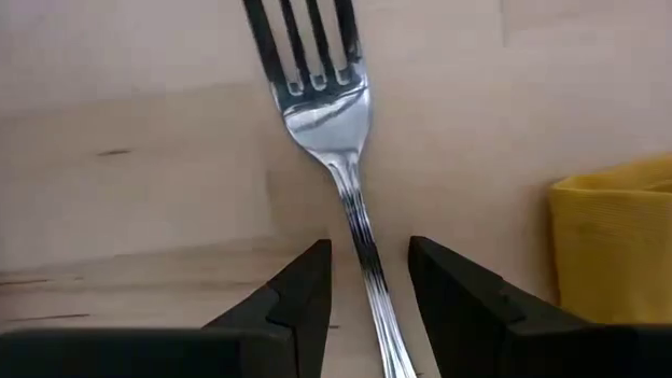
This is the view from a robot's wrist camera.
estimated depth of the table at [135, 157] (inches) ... 4.5
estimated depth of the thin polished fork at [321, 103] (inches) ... 4.2
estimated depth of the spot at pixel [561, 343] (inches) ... 1.7
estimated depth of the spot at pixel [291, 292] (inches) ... 2.7
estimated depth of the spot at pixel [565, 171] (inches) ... 4.7
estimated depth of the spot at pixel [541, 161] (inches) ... 4.7
